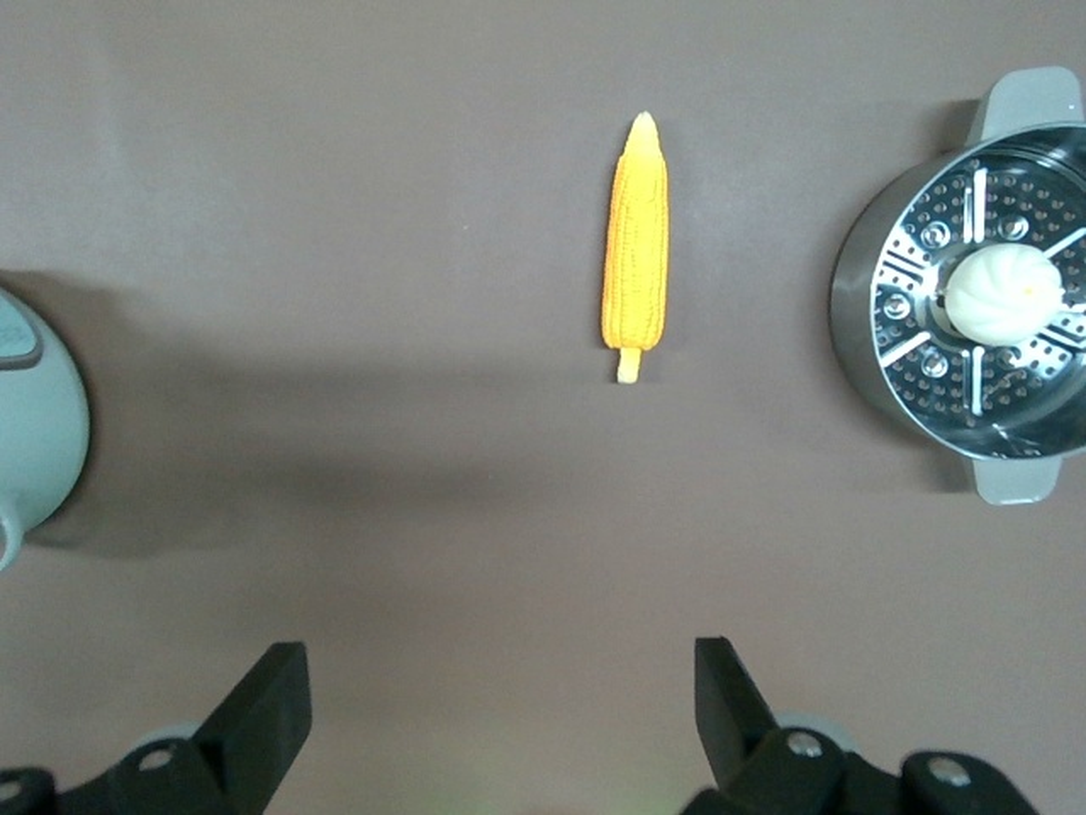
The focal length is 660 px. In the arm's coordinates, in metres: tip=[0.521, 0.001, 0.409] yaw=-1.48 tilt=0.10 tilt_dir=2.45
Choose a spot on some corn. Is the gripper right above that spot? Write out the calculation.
Corn: at (635, 267)
Spot straight below the gripper: (562, 392)
Error right in the image ≈ 0.059 m
Error up in the image ≈ 0.103 m
Image right, in the arm's axes = (cos(yaw), sin(yaw)) = (cos(-1.48), sin(-1.48)) = (0.091, -0.996)
Image up, in the arm's axes = (-sin(yaw), cos(yaw)) = (0.996, 0.091)
Move = error right * image right + error up * image up = 0.059 * (0.091, -0.996) + 0.103 * (0.996, 0.091) = (0.108, -0.049) m
Target = tip + move = (0.521, 0.001) + (0.108, -0.049) = (0.629, -0.048) m
Distance to move = sqrt(0.108^2 + (-0.049)^2) = 0.119 m
Lined up (within 0.02 m)? 0.119 >= 0.02, so no
